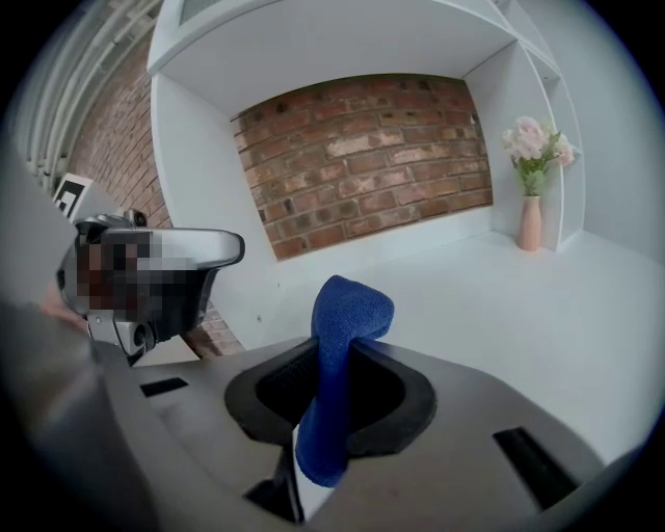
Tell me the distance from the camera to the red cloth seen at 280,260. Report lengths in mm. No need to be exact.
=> no red cloth in view
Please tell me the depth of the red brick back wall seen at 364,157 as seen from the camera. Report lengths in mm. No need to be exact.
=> 399
